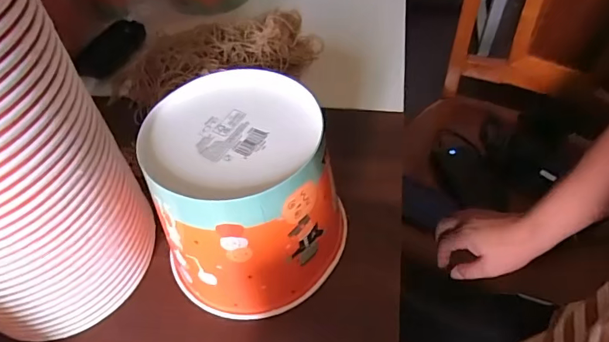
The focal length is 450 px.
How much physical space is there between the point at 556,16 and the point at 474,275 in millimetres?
546

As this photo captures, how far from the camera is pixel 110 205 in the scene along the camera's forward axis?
1.132ft

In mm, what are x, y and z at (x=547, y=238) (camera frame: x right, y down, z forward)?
(261, 72, 482)

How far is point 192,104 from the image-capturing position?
0.343 metres

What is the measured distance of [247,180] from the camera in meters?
0.294

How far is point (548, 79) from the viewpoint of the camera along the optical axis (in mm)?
877

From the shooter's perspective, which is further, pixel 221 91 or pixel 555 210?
pixel 555 210

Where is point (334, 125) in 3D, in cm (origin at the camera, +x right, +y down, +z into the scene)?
(3.2, -5.0, 49.3)

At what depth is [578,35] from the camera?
2.668 ft

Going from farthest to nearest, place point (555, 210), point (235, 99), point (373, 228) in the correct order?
point (555, 210), point (373, 228), point (235, 99)

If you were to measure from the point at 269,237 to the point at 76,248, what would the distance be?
0.496 ft

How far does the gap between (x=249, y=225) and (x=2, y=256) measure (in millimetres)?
173

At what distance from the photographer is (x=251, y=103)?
0.343m

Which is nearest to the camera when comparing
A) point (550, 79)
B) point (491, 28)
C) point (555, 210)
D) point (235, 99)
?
point (235, 99)

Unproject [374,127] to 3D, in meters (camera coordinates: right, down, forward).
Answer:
(0.077, -0.048, 0.493)

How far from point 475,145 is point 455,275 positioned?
365 mm

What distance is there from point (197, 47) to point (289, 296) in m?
0.334

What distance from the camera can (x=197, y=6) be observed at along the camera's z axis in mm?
661

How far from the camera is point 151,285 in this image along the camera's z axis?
39.6cm

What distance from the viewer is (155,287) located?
394 mm

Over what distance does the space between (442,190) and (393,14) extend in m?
0.322

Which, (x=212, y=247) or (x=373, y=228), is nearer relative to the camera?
(x=212, y=247)

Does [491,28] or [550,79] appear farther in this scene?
[491,28]
